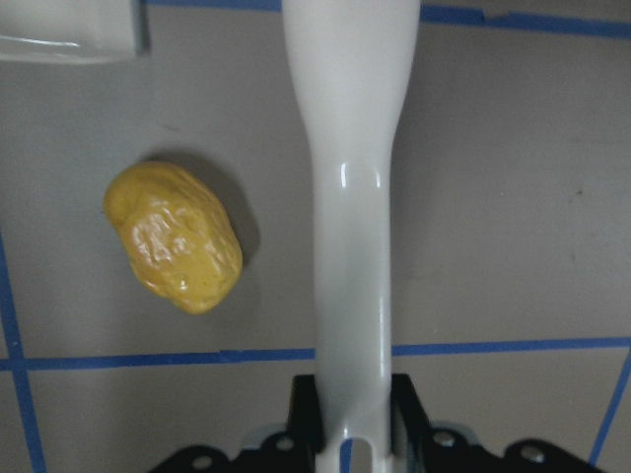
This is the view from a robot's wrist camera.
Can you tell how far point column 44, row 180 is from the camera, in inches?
~10.7 inches
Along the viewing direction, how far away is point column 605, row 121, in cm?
~30.8 centimeters
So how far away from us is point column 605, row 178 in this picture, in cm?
~32.3 centimeters
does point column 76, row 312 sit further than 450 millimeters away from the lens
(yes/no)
No
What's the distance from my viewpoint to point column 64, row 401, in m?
~0.326 meters
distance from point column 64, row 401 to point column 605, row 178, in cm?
~41.9 centimeters
